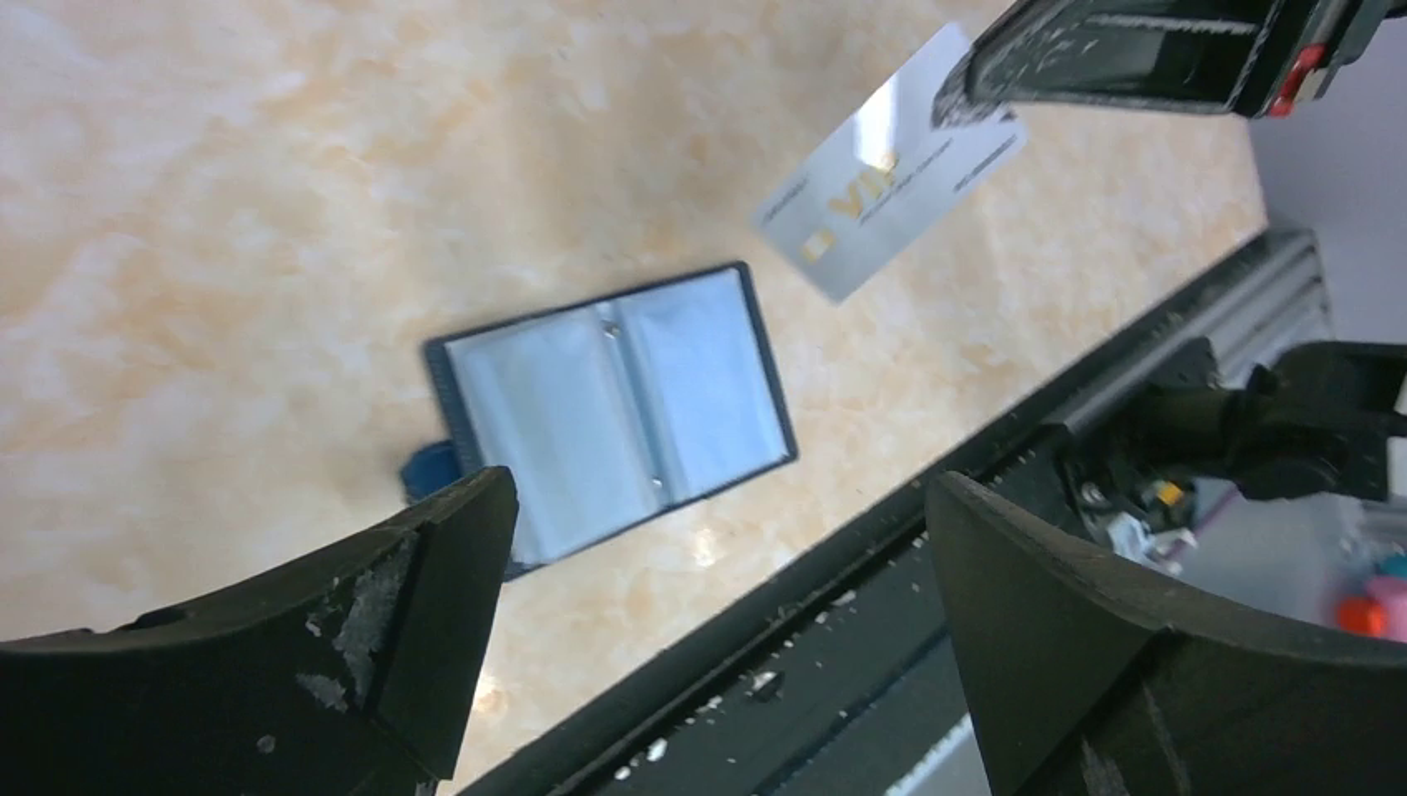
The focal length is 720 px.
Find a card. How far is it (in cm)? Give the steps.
Pixel: (921, 145)
Endpoints: (796, 265), (966, 102)
Size in pixels = sqrt((966 - 796)**2 + (265 - 102)**2) = 236 px
Real size ~ 7.5 cm
Depth = focal length * real size / size in pixels = 720 * 7.5 / 236 = 22.9 cm
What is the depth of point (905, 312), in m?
0.41
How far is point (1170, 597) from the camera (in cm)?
8.1
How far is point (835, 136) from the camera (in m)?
0.23
